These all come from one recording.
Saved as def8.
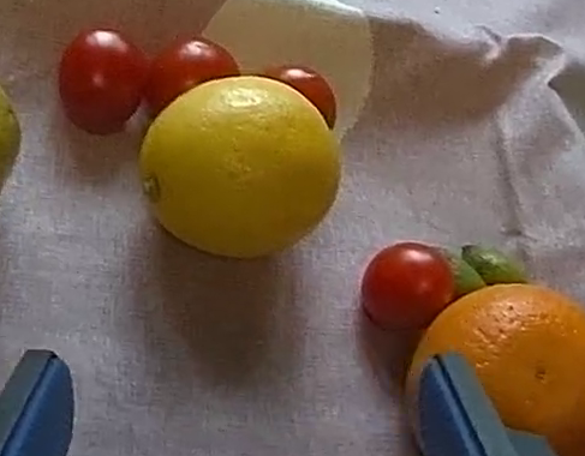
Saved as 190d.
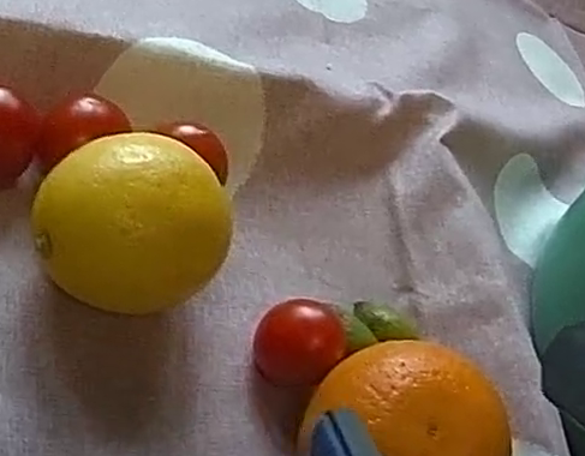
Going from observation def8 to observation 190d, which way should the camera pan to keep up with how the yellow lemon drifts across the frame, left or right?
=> left
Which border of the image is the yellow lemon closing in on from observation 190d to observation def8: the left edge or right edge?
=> right edge
